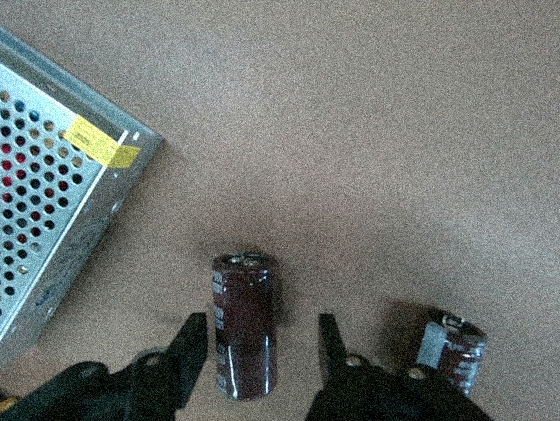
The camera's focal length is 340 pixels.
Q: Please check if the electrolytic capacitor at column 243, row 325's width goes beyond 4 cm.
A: Nope.
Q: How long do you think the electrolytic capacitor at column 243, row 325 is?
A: 6.5 cm.
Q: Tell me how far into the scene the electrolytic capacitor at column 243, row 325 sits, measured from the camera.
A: 14.2 cm.
